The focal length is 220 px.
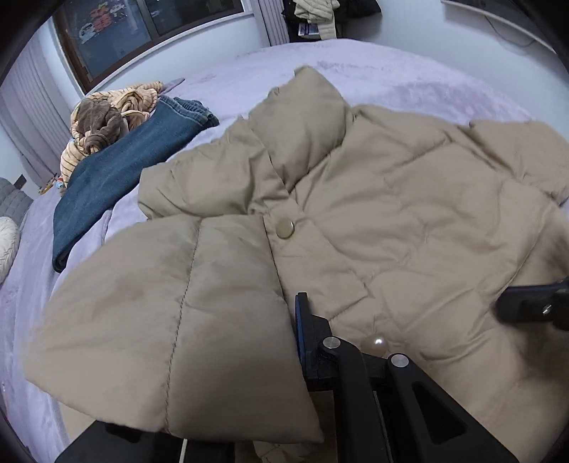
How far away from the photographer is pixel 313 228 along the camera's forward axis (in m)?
0.150

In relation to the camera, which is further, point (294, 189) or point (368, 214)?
point (294, 189)

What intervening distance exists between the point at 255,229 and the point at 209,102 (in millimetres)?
457

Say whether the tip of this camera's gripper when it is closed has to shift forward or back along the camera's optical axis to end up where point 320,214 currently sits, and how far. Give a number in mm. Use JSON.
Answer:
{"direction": "forward", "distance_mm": 22}

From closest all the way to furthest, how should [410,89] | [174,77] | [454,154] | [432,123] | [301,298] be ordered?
1. [301,298]
2. [454,154]
3. [432,123]
4. [410,89]
5. [174,77]

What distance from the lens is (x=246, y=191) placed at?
0.160m

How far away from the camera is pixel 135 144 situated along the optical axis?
0.333 m

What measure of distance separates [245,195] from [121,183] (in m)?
0.287

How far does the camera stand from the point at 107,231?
24.9 centimetres

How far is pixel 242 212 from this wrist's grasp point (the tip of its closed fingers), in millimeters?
74

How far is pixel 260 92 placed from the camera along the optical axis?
1.261 feet

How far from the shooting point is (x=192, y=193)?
157 mm

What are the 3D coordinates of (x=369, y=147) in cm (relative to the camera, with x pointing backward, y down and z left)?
(-15.7, -7.7, -6.7)

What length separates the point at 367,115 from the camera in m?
0.174

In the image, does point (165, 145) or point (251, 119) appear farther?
point (165, 145)

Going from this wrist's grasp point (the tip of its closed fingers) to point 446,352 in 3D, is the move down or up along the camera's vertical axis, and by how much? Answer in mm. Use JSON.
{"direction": "down", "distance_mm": 24}

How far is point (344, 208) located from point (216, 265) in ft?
0.310

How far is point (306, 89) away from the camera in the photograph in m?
0.166

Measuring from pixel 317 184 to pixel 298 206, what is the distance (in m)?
0.024

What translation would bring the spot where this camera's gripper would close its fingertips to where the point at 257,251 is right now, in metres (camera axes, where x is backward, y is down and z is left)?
(-0.001, -0.030, 0.017)

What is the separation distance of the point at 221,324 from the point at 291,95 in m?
0.192

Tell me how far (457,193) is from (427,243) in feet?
0.178

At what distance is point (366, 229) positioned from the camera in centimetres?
14.0

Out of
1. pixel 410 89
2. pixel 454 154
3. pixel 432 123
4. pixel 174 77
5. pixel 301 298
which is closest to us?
pixel 301 298

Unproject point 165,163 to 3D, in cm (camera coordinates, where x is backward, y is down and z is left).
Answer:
(-19.4, -8.4, 12.8)

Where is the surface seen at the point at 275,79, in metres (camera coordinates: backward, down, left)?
(-0.428, -0.398, 0.027)

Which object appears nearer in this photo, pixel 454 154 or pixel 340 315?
pixel 340 315
